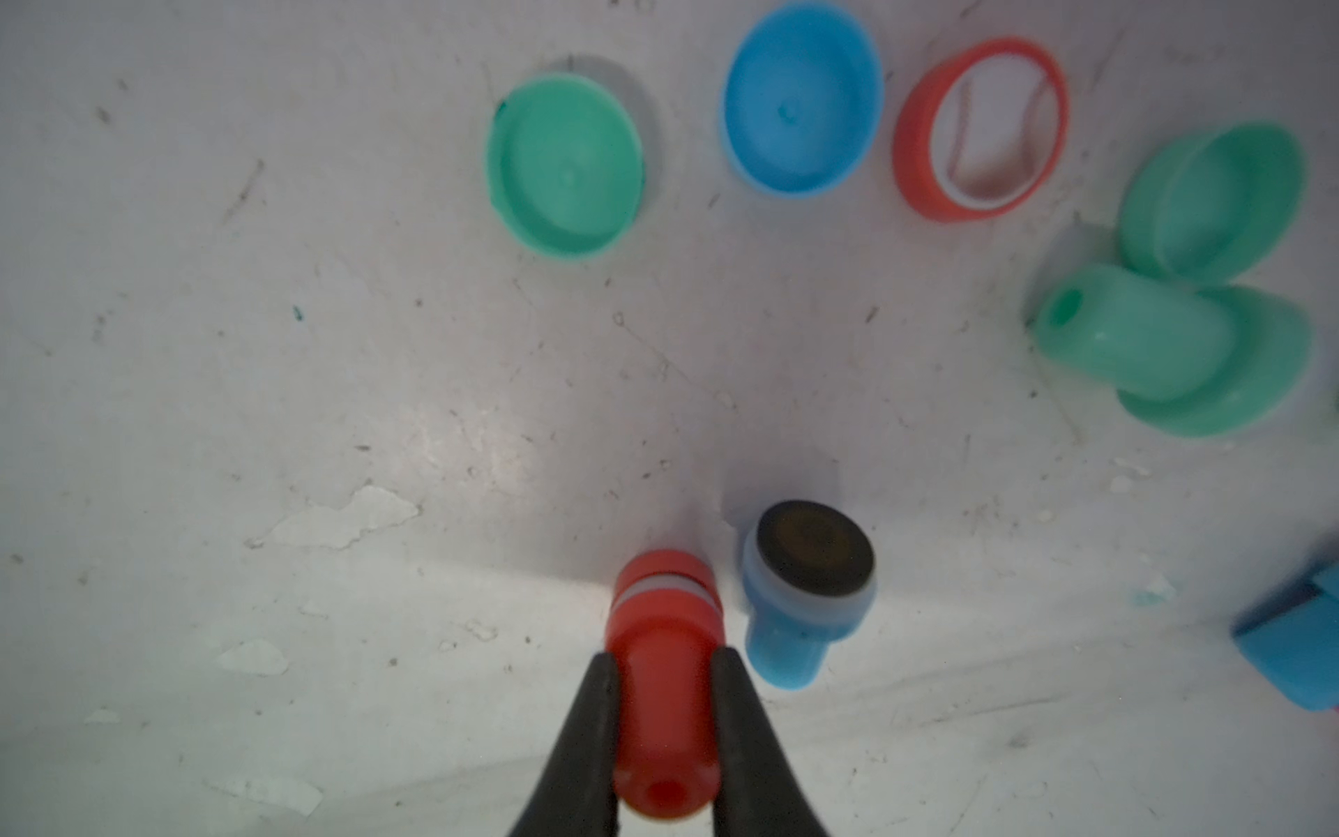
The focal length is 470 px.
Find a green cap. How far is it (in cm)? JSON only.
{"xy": [565, 166], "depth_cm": 8.3}
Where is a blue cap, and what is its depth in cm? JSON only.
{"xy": [800, 98], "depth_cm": 8.1}
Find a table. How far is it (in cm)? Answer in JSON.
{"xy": [290, 363], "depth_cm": 9.4}
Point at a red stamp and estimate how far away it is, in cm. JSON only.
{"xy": [663, 616], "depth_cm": 9.0}
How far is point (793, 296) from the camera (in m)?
0.094
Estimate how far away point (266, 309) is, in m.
0.091
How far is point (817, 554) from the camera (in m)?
0.099
